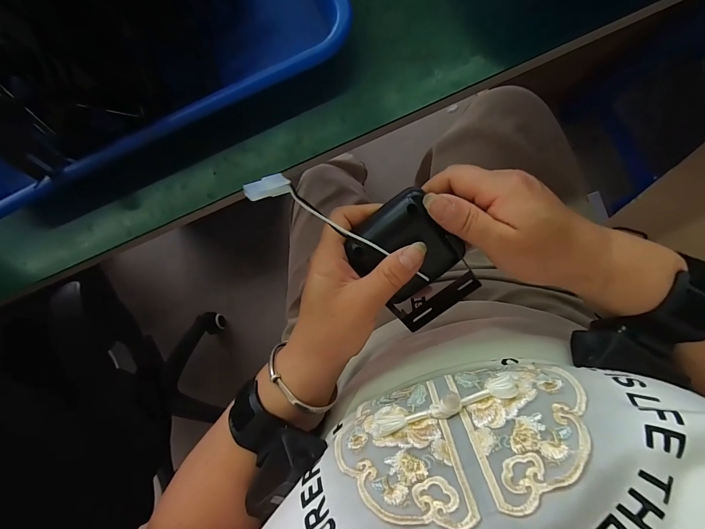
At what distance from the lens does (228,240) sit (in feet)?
4.057

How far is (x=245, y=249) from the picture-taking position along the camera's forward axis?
4.222ft

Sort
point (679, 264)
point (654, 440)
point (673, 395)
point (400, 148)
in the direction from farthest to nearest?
point (400, 148)
point (679, 264)
point (673, 395)
point (654, 440)

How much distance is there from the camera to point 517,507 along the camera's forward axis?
0.139 meters

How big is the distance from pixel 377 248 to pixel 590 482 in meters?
0.156

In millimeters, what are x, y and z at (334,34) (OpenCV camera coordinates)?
(-12, -149, 221)

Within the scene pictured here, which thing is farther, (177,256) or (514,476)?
(177,256)

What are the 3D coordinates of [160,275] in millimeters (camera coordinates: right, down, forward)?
(-600, 33, 1069)

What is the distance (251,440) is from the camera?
0.245m

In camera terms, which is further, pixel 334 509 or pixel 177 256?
pixel 177 256

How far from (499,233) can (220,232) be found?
3.795ft

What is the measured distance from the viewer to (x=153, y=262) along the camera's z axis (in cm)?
104.4

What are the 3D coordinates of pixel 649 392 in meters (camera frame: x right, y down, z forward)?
(0.145, 0.063, 0.166)

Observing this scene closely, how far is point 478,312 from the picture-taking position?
1.015 feet

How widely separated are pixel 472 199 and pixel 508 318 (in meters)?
0.134

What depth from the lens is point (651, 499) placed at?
133 mm

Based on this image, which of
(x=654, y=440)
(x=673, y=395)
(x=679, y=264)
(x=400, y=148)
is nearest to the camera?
(x=654, y=440)

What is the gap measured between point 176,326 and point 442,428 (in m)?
1.131

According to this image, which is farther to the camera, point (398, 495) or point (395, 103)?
point (395, 103)

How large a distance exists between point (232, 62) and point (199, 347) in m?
0.932

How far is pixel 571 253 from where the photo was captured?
7.86 inches

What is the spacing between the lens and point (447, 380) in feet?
0.697

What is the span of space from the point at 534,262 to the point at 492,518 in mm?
136
